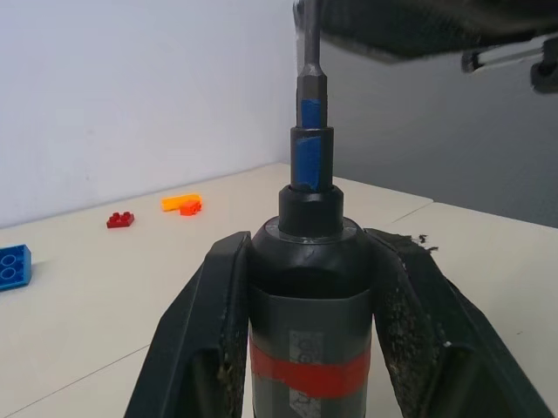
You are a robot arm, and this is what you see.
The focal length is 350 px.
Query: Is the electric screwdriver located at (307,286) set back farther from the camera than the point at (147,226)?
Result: No
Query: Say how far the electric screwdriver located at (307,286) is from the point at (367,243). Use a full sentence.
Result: The actual distance between the electric screwdriver located at (307,286) and the point at (367,243) is close to 1.9 centimeters.
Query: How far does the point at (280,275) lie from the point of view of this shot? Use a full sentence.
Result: Along the camera's viewing axis, the point at (280,275) is 7.8 centimeters out.
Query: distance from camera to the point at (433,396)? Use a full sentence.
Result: The point at (433,396) lies at roughly 6.3 centimeters from the camera.
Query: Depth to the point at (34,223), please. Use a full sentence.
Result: The distance from the camera to the point at (34,223) is 53.8 centimeters.
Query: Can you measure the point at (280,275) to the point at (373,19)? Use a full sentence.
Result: From the point at (280,275) to the point at (373,19) it is 6.3 centimeters.
